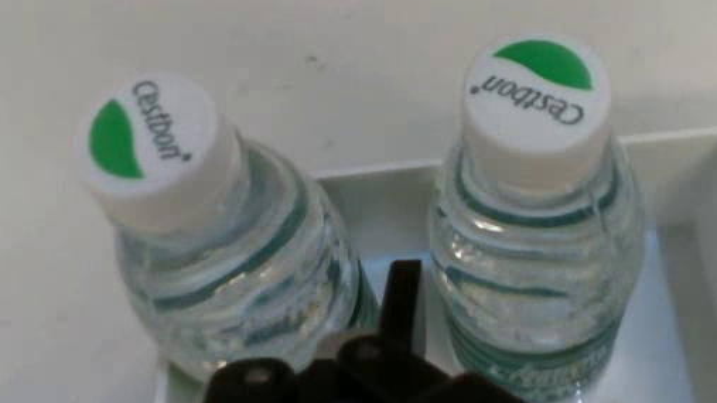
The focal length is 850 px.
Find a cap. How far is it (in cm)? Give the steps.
Position in the image: (535, 96)
Edges: (536, 36), (536, 195)
Size in pixels = 195 - 36 = 159 px
Physical size ~ 3.4 cm
Distance = focal length * physical size / size in pixels = 850 * 3.4 / 159 = 18.2 cm
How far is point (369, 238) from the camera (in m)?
0.34
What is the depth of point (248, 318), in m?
0.21
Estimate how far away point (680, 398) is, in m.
0.32
